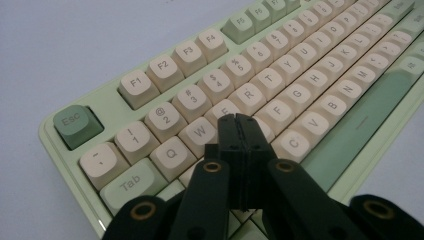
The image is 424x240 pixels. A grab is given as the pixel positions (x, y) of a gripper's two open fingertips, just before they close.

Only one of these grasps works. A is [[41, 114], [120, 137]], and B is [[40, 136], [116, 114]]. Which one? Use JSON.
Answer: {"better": "B", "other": "blocked"}

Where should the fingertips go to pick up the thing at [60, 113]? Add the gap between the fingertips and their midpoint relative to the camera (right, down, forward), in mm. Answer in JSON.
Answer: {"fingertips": [[41, 143], [115, 111]], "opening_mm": 39, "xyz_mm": [-71, 4, 116]}

